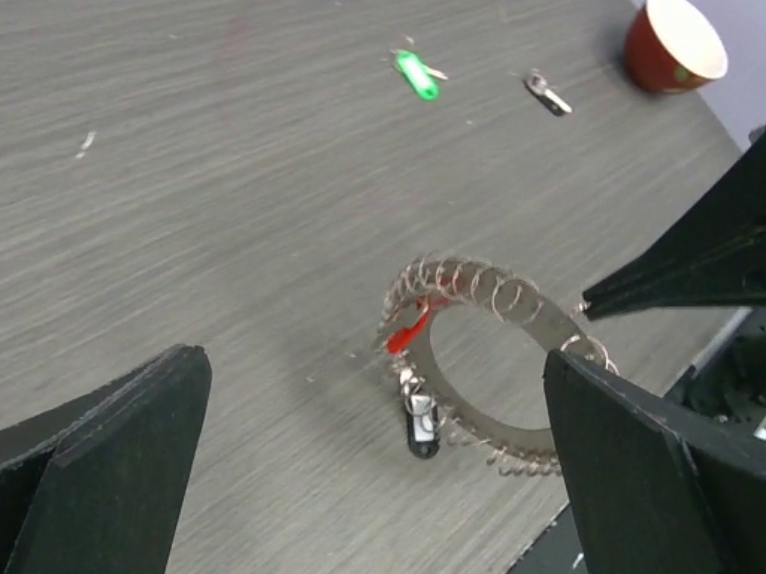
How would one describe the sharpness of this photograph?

The photograph is somewhat soft and lacks fine detail.

Give the depth of the green-tagged key at 415,72 relative to the camera. In cm, please.

51.0 cm

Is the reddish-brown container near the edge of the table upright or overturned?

Upright.

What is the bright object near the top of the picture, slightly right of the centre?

It is a green key tag with a key attached.

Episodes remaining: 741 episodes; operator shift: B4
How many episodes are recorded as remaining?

There are 741 episodes remaining.

Sideways, where's the green-tagged key at 415,72 compared to the fingertips? In cm, please.

3.1 cm to the right

how far till the fingertips are even with the red tag at 409,332
In cm, please.

10.3 cm

